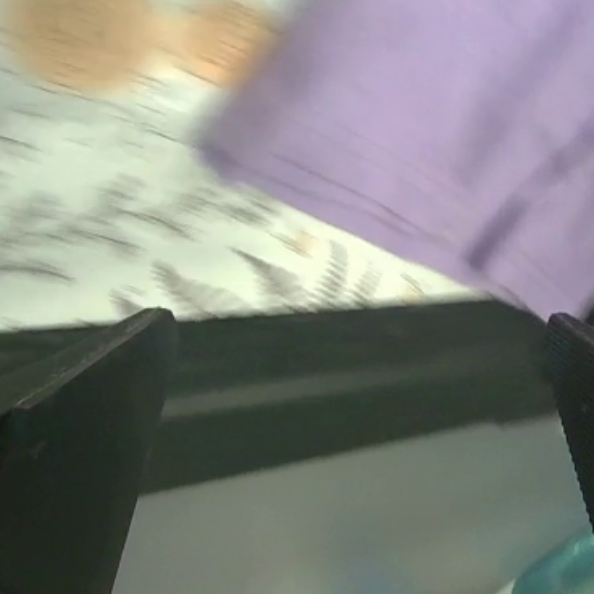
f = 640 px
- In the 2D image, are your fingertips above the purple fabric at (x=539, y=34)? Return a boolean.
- false
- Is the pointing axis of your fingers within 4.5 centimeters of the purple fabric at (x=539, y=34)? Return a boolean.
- false
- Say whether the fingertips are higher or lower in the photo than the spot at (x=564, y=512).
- higher
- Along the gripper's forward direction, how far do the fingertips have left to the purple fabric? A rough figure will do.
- ~14 centimeters
